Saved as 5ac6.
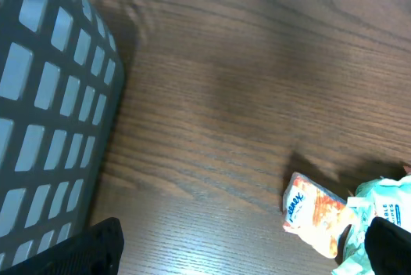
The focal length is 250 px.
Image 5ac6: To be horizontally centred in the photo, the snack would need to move left.
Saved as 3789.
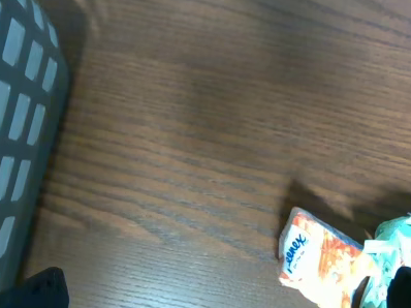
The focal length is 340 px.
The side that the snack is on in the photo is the right.
